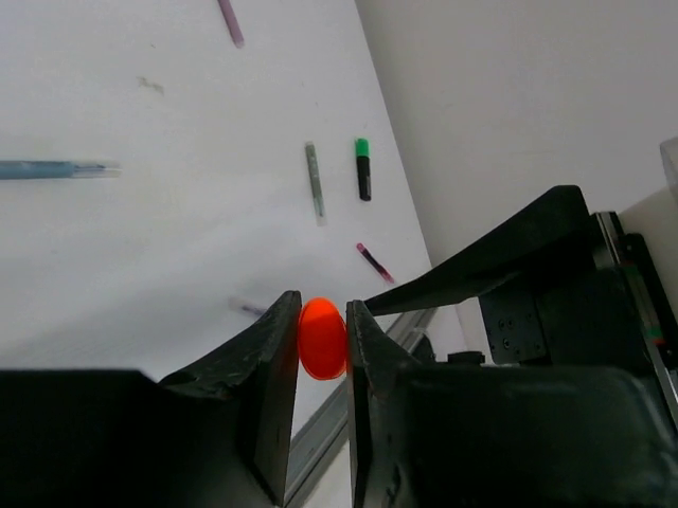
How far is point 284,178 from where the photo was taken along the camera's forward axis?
52.2 centimetres

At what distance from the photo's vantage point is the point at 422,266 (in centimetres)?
85.0

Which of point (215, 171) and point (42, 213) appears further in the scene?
point (215, 171)

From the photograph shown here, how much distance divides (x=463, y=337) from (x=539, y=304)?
82.0 cm

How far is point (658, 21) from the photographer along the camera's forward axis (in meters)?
0.645

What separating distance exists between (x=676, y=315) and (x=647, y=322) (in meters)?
0.013

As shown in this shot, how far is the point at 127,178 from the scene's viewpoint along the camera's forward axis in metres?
0.344

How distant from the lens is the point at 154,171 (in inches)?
14.43

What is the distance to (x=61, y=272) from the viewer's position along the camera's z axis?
0.290 metres

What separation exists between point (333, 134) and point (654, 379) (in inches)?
22.31

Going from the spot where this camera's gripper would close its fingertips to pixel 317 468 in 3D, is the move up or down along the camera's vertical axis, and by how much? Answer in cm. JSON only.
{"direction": "down", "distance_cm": 1.7}

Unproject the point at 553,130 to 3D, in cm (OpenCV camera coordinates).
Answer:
(39.6, -23.5, 76.1)

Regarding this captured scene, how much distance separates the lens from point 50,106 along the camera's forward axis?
0.303 meters

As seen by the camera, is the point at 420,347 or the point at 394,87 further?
the point at 394,87

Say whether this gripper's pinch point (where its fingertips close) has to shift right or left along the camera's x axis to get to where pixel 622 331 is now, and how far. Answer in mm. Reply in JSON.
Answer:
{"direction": "right", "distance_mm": 113}

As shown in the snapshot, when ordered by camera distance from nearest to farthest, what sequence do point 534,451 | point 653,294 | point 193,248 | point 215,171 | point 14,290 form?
point 534,451 → point 653,294 → point 14,290 → point 193,248 → point 215,171

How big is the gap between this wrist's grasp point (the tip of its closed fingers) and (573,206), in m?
0.107

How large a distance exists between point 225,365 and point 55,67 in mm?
341

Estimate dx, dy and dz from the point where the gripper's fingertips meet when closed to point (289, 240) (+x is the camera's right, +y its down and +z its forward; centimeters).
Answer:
(-5.4, -3.7, 35.9)

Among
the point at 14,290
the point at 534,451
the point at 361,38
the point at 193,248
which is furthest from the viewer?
the point at 361,38

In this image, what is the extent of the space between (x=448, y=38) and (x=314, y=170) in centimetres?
45.4

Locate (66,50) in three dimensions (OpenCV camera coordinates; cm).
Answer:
(-21.3, -16.2, 32.1)

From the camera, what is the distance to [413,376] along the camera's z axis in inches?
1.36

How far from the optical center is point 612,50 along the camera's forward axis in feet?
2.238

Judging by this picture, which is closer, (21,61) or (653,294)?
(653,294)

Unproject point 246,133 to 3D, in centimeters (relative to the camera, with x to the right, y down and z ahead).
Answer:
(-10.7, -14.3, 47.9)

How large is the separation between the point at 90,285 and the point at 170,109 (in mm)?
186
